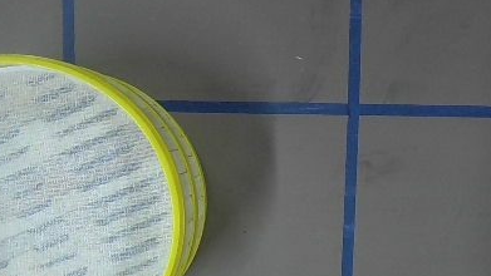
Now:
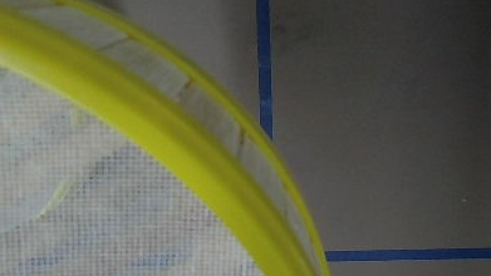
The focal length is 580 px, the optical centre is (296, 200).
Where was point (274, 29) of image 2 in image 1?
[361, 163]
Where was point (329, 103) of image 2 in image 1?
[406, 230]
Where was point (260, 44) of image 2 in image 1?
[347, 176]
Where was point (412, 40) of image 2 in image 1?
[481, 178]
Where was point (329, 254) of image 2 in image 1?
out of view
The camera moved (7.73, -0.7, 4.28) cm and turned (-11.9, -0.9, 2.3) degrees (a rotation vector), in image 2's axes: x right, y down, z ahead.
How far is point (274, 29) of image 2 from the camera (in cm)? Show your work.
Same point in image 1: (361, 163)
Lens distortion: small
Corrected for the turn = (361, 163) rotated by (11.9, 0.9, -2.3) degrees = (369, 36)
Parallax in x = 369 − 274 = 95 px
Pixels from centre = 369 − 296 = 73 px
Depth = (focal length × move right − pixels from centre × move ahead) ÷ parallax = (580 × 7.73 − 73 × 4.28) ÷ 95 = (4483.4 − 312.44) ÷ 95 = 4170.96 ÷ 95 = 43.9 cm
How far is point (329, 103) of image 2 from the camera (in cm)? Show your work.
Same point in image 1: (406, 230)
Lens distortion: small
Corrected for the turn = (406, 230) rotated by (11.9, 0.9, -2.3) degrees = (416, 104)
Parallax in x = 416 − 329 = 87 px
Pixels from centre = 416 − 296 = 120 px
Depth = (focal length × move right − pixels from centre × move ahead) ÷ parallax = (580 × 7.73 − 120 × 4.28) ÷ 87 = (4483.4 − 513.6) ÷ 87 = 3969.8 ÷ 87 = 45.6 cm
